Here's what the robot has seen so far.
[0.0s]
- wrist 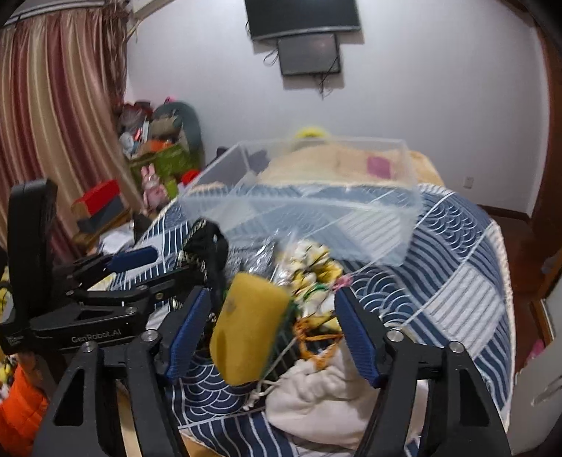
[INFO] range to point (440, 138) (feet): 4
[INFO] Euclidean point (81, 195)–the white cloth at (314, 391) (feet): 6
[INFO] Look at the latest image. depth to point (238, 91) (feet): 5
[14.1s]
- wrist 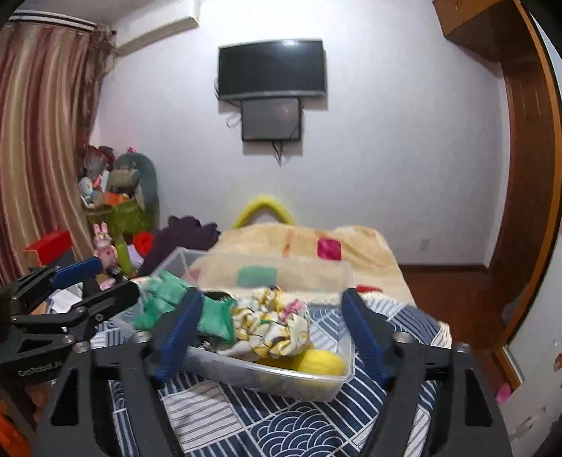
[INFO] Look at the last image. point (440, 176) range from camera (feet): 5
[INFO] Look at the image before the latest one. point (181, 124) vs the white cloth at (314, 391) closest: white cloth at (314, 391)
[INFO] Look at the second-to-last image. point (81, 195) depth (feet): 4
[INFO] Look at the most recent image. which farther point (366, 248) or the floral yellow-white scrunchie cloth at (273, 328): point (366, 248)
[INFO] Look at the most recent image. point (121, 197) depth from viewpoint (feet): 5
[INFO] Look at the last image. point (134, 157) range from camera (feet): 5
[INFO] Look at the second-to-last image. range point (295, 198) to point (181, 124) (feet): 6
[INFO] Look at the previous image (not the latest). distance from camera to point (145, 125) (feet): 5
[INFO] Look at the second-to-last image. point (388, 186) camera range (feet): 1
